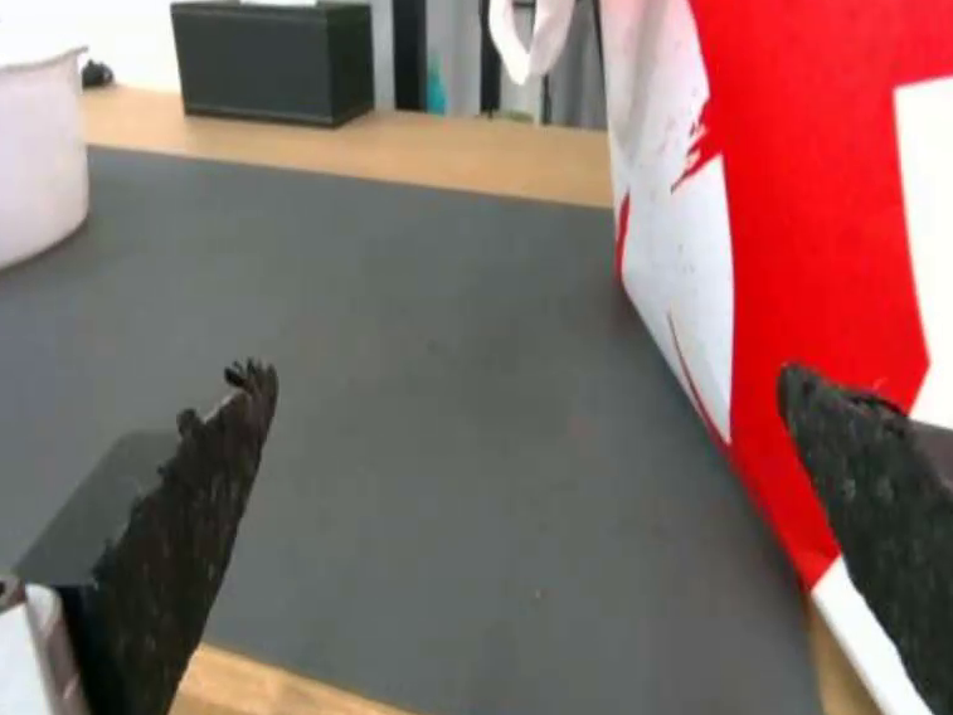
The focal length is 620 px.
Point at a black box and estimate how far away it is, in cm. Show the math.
Position in the image: (283, 63)
Edge pixels: (178, 58), (372, 66)
Size in pixels = sqrt((372 - 178)^2 + (66 - 58)^2) = 194 px
Physical size: about 22.8 cm
Distance = focal length * physical size / size in pixels = 620 * 22.8 / 194 = 72.9 cm
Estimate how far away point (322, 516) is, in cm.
24.8
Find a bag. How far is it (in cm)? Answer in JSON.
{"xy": [845, 111], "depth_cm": 14.5}
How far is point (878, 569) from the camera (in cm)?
10.0
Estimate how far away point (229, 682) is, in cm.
19.7
